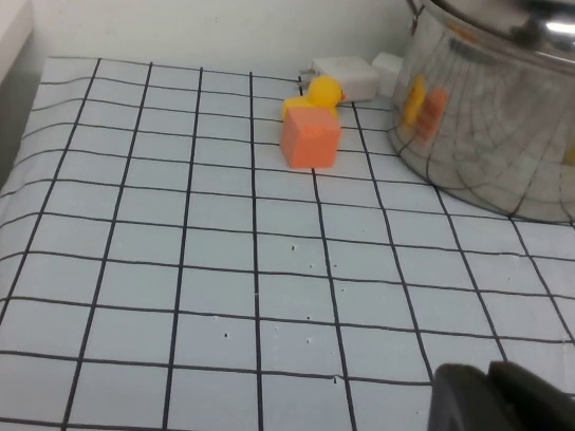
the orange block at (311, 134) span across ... 5 cm.
